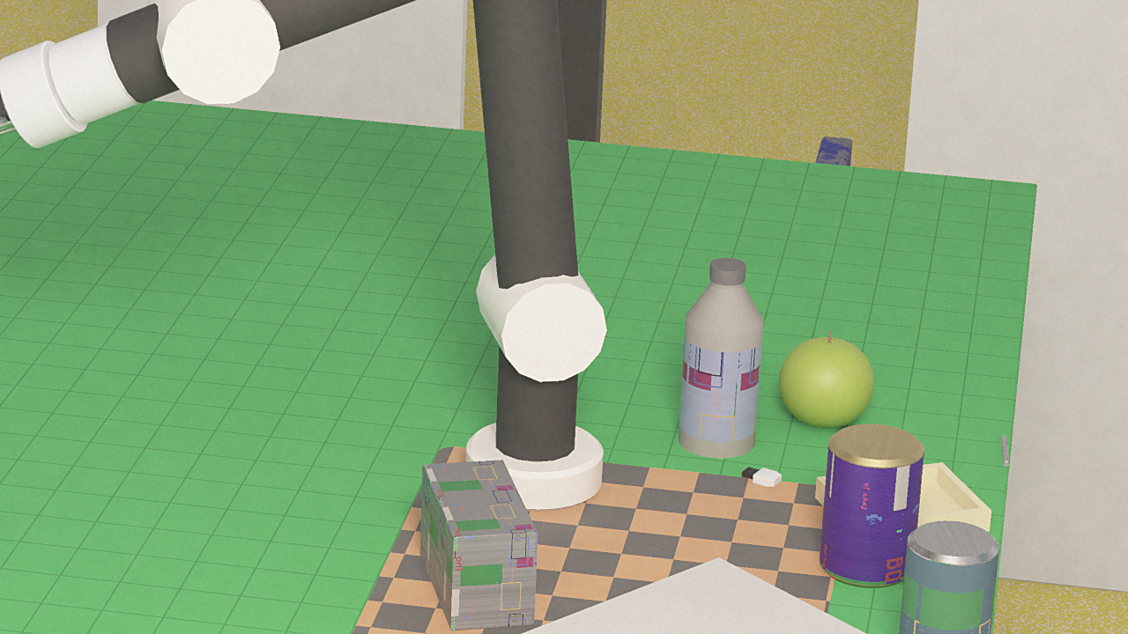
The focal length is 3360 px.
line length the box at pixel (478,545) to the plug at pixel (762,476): 36 cm
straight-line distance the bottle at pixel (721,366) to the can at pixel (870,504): 25 cm
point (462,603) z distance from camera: 251 cm
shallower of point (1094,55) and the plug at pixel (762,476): the plug at pixel (762,476)
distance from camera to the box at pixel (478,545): 249 cm
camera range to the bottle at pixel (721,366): 278 cm
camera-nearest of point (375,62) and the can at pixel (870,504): the can at pixel (870,504)
